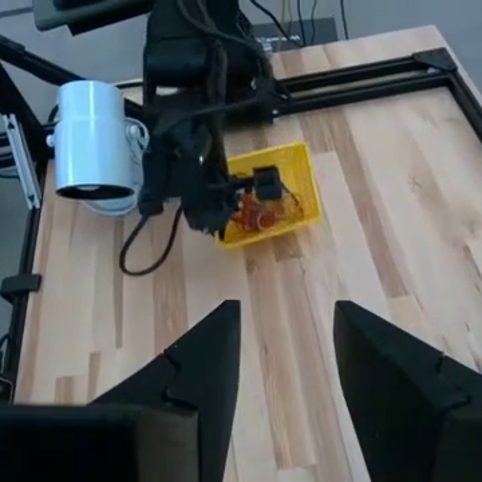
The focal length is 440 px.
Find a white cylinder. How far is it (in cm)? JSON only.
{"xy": [90, 139], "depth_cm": 59.2}
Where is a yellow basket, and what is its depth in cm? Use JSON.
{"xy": [289, 158], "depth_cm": 63.5}
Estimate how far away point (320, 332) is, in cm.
55.5
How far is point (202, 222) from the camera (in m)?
0.497
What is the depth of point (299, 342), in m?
0.551
